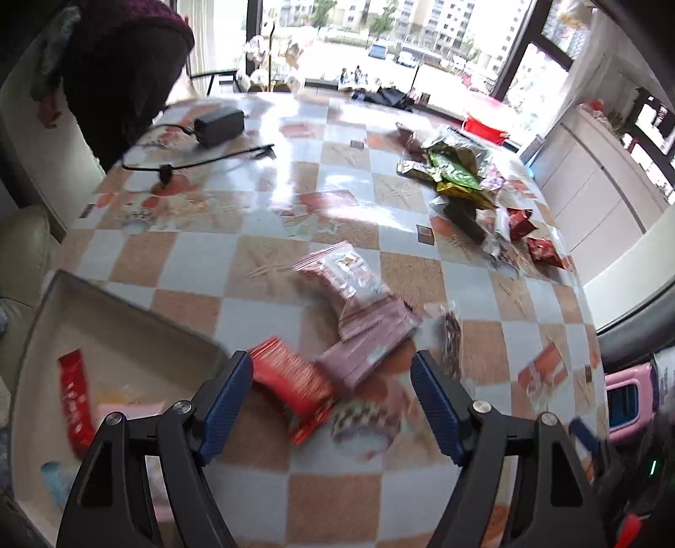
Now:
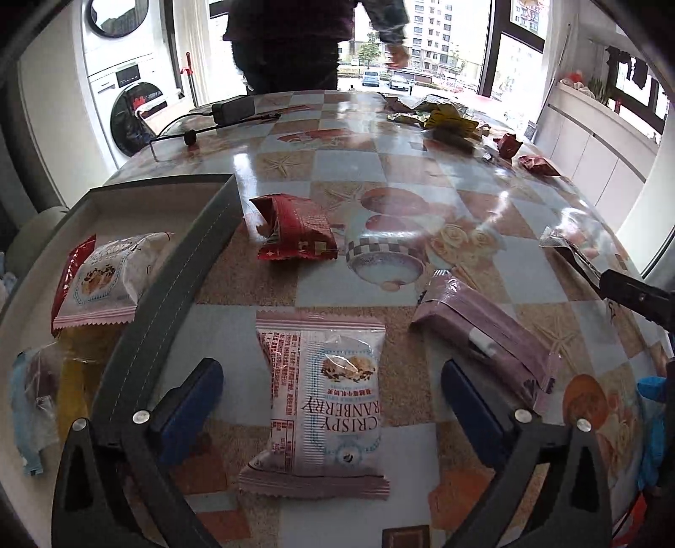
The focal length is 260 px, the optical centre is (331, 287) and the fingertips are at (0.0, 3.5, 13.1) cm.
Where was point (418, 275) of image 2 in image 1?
[387, 447]
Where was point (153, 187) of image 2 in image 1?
[129, 309]
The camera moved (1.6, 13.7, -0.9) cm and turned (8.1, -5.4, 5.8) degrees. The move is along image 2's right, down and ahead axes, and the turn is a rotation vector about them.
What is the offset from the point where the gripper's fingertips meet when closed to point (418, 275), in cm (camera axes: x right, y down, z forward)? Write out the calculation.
Same point in image 1: (387, 447)
Lens distortion: too large to triangulate
Depth ~ 14.5 cm
Right of the camera ~ 5.0 cm
Down from the camera ~ -0.7 cm
Offset = (right, down, depth) - fingertips = (5.0, -0.7, 14.5) - (0.0, 3.5, 13.1) = (5.0, -4.2, 1.4) cm
Between the fingers? no
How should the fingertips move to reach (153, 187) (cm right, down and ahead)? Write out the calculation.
Same point in image 1: (129, 309)
Lens distortion: too large to triangulate
Depth ~ 16.5 cm
Right of the camera ~ -14.6 cm
Down from the camera ~ -8.2 cm
Offset = (right, down, depth) - fingertips = (-14.6, -8.2, 16.5) - (0.0, 3.5, 13.1) = (-14.6, -11.7, 3.4) cm
Between the fingers? no
